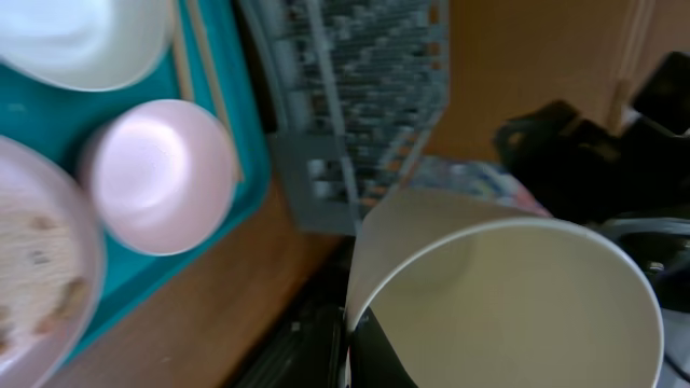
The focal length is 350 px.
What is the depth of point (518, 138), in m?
0.246
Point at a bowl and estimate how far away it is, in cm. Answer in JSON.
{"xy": [159, 177], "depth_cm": 29.6}
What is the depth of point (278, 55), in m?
0.357
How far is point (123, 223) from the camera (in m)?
0.266
